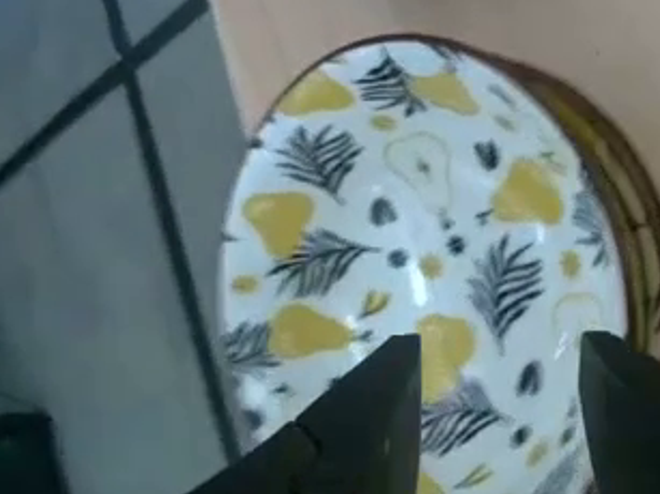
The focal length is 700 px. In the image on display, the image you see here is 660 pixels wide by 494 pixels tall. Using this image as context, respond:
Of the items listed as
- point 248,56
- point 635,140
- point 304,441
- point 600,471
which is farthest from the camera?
point 248,56

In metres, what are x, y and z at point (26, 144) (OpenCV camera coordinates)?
(-1.028, -0.353, 2.591)

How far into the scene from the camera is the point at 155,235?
2117mm

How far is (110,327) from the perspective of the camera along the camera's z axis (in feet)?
7.617

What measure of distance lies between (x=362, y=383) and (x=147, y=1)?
84.74 inches

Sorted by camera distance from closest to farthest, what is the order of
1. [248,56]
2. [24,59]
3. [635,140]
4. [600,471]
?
[600,471], [635,140], [248,56], [24,59]

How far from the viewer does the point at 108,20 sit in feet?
7.176

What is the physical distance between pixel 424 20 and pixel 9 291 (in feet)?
9.187

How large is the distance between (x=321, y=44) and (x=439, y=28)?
0.181 ft

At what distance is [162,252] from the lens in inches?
82.70

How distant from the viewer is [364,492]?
6.4cm

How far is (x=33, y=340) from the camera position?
8.793ft

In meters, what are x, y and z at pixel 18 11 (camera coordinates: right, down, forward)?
(-1.043, -0.802, 2.556)

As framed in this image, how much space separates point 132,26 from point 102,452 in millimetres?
1354

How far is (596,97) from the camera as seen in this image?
0.656 ft

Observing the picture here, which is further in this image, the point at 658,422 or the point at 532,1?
the point at 532,1

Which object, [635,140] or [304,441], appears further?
[635,140]

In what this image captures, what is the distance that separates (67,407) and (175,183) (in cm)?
100.7

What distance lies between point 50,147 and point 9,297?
638 millimetres

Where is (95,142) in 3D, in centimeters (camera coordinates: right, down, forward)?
(-70.9, -32.2, 229.0)

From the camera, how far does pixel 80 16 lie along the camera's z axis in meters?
2.295

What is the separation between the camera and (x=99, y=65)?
2.241 m

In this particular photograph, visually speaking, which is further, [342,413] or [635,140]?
[635,140]
